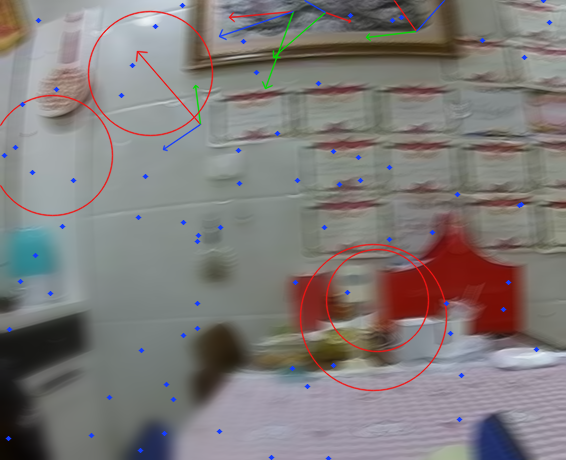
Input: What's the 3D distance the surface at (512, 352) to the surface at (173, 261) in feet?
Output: Approx. 3.7 feet
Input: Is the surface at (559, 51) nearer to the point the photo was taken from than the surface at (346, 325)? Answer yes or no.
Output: No
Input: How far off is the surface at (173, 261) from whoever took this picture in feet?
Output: Approx. 5.1 feet
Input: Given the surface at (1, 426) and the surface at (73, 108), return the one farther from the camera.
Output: The surface at (73, 108)
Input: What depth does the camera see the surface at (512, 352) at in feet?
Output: Approx. 2.9 feet
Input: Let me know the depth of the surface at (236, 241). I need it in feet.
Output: Approx. 5.1 feet
